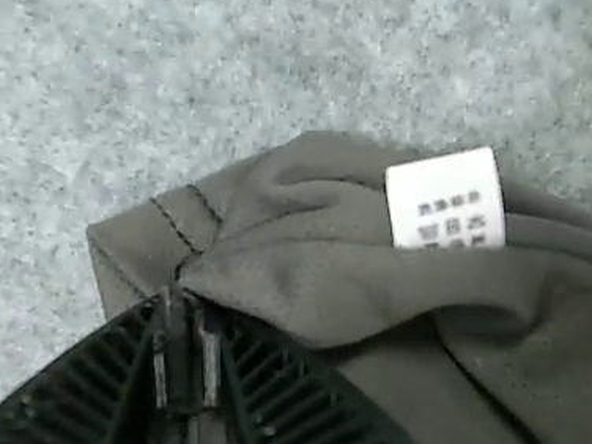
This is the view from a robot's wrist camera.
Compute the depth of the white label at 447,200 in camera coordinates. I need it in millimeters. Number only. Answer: 120
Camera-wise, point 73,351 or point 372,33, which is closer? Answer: point 73,351
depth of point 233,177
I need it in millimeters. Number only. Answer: 125
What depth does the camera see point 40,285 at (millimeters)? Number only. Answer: 126
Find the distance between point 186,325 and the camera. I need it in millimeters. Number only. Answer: 121
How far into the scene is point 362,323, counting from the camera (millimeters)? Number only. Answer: 121
